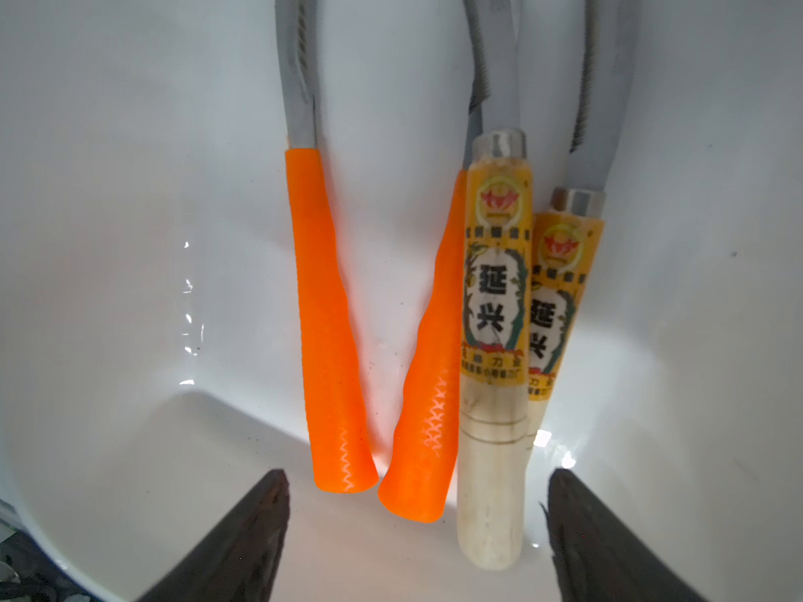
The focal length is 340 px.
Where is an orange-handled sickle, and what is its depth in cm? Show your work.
Pixel: (345, 471)
Opposite edges: (290, 149), (348, 492)
Span in the image = √((348 − 290)² + (492 − 149)²) = 348 px
Real span ≈ 13.7 cm
Depth = focal length × real span / span in the image = 340 × 13.7 / 348 = 13.4 cm
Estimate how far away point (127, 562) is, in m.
0.12
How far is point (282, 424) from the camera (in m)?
0.18
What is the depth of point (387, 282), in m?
0.15
